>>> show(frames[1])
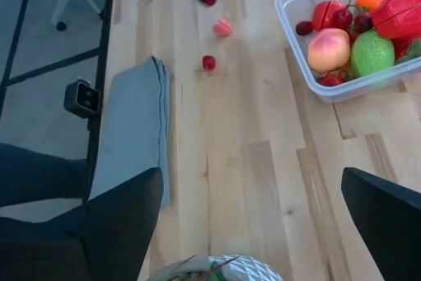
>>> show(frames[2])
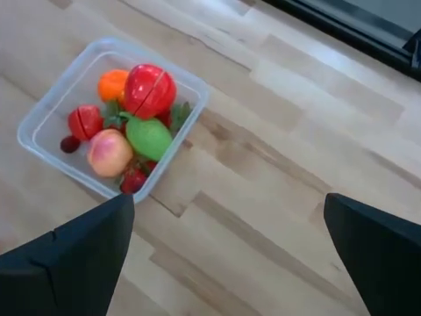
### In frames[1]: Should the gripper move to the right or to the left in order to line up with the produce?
Right

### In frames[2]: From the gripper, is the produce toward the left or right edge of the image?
Left

